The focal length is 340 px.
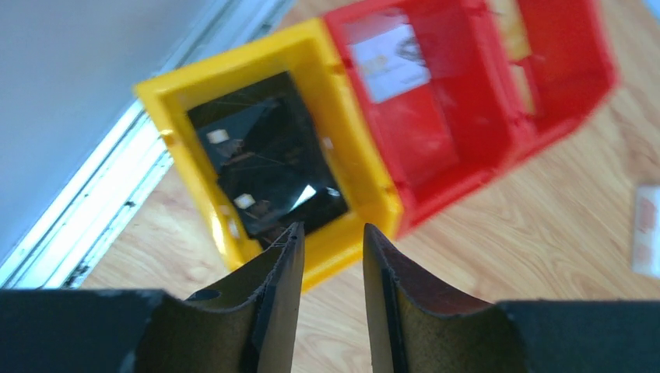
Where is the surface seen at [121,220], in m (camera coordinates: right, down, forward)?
(-0.170, 0.024, 0.265)

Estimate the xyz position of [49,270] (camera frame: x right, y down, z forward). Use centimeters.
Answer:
(-21.5, 6.1, 25.0)

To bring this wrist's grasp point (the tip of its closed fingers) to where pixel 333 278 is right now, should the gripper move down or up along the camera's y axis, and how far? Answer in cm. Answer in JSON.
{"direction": "down", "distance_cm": 6.4}

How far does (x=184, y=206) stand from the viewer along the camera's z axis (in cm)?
26.8

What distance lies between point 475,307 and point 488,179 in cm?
27.0

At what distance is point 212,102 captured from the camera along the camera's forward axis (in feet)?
0.858

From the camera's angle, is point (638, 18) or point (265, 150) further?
point (638, 18)

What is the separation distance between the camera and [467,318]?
0.136ft

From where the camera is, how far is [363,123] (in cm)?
22.8

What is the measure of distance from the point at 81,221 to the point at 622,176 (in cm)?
58.2

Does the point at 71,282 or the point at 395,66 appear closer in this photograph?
the point at 71,282

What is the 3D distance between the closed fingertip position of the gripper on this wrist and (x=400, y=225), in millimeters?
124

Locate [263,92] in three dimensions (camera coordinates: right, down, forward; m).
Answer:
(-0.059, -0.079, 0.273)

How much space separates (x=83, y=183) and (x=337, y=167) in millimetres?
204

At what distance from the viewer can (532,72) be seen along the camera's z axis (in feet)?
1.159

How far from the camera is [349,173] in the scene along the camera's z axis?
0.274 metres

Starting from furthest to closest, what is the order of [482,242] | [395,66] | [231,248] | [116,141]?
[482,242]
[395,66]
[116,141]
[231,248]

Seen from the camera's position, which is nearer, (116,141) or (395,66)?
(116,141)

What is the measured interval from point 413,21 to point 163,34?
0.219 meters

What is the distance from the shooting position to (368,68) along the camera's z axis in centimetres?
30.2

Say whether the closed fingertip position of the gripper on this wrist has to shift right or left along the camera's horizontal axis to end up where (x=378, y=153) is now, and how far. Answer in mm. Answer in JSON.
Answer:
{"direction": "right", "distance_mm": 31}

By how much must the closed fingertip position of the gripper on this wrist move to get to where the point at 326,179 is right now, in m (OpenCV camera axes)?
(-0.007, -0.026, 0.145)

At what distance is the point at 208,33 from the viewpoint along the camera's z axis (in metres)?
0.297

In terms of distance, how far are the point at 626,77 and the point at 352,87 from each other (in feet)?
1.313

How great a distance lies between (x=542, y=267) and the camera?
386mm

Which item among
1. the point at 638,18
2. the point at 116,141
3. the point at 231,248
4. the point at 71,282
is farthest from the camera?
the point at 638,18

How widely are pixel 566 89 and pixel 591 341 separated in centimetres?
38.2
